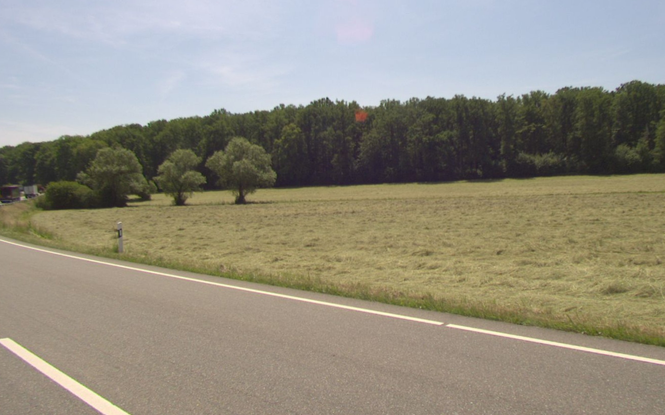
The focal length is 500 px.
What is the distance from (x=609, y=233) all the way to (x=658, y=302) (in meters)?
14.1

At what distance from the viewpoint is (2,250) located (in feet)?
65.3

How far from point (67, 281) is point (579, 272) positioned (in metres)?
13.3

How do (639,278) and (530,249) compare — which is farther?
(530,249)

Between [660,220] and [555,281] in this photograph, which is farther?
[660,220]

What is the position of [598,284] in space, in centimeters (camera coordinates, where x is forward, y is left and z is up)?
(1245, -679, -192)

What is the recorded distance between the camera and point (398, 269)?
690 inches

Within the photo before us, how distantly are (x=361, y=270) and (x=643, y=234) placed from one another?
13.7m

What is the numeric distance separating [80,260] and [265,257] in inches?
374

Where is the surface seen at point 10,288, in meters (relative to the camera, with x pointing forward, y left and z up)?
(10.14, 6.17, -1.51)

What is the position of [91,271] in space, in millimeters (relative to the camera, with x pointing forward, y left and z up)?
(12831, 5903, -1526)

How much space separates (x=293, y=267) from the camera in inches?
776

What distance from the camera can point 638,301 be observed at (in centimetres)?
1114

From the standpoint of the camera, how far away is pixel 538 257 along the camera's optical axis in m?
18.5

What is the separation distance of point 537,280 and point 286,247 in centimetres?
1583

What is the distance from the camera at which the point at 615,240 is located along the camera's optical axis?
69.4 ft

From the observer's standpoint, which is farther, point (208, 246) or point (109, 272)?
point (208, 246)

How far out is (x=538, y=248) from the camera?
64.8 feet

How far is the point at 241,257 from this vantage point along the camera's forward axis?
24.1m

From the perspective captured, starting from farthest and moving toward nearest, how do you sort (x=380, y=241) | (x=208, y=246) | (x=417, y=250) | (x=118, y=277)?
1. (x=208, y=246)
2. (x=380, y=241)
3. (x=417, y=250)
4. (x=118, y=277)

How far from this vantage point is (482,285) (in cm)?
1391

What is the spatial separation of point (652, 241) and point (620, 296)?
31.3 feet

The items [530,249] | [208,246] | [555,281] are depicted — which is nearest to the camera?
[555,281]
